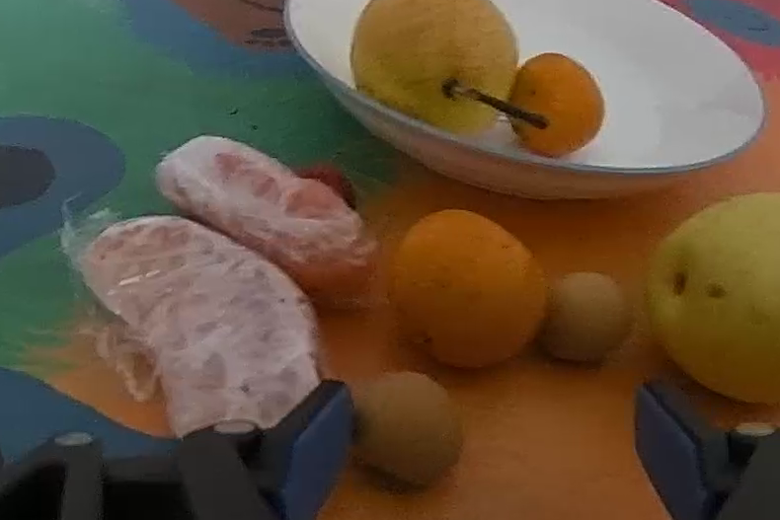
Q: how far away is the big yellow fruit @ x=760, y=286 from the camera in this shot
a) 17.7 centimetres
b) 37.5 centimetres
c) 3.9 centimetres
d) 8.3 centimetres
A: a
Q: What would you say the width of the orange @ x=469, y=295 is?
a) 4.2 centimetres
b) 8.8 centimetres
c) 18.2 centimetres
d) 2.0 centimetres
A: a
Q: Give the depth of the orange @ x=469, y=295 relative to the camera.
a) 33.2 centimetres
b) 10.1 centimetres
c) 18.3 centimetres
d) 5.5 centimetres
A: c
